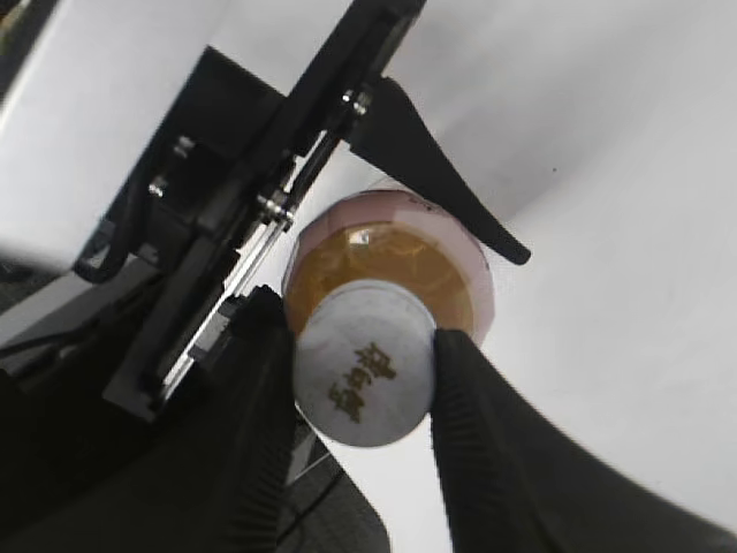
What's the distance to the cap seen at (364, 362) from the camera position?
0.108 m
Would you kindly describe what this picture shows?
A black gripper is seen close up with a round white-topped object with brown markings between its fingers, an amber and pinkish rounded part behind it, and a pale surface beyond.
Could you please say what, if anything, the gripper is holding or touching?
A round white-topped object with brown markings
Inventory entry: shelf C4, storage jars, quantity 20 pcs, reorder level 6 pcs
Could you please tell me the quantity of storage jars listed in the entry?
20 pcs
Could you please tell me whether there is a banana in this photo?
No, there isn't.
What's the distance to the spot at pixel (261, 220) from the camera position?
0.176 m
